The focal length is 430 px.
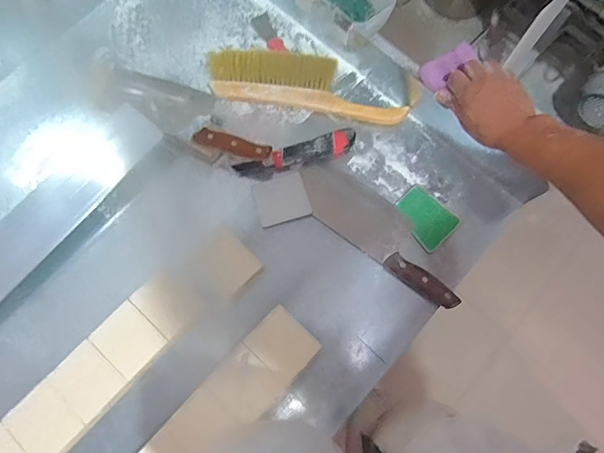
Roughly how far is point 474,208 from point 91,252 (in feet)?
2.087

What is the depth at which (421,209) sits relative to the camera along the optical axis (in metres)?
0.712

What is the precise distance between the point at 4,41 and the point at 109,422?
66.5 cm

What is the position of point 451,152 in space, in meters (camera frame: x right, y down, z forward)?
(0.263, -0.129, 0.762)

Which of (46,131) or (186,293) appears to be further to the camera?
(46,131)

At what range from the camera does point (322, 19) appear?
79.1 cm

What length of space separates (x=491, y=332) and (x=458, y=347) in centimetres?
13.5

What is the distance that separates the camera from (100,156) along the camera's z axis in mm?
715

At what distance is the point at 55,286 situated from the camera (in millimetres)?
678

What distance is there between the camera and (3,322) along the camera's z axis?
0.653m

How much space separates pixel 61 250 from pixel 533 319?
148.6cm

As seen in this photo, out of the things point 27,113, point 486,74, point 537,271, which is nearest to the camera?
point 486,74

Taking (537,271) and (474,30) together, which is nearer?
(537,271)

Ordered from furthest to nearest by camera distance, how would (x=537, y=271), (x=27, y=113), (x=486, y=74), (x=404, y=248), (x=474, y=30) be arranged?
(x=474, y=30), (x=537, y=271), (x=27, y=113), (x=404, y=248), (x=486, y=74)

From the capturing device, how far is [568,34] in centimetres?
176.3

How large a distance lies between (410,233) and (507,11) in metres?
1.573

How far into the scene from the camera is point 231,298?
0.656 m

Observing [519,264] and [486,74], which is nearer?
[486,74]

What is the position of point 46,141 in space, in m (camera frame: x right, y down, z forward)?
(-0.438, -0.145, 0.743)

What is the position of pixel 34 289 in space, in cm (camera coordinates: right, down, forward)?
(-41.3, 9.7, 67.1)

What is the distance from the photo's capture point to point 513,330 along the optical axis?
155.4 centimetres

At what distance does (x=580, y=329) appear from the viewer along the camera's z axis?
4.800 ft

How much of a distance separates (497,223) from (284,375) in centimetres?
43.2
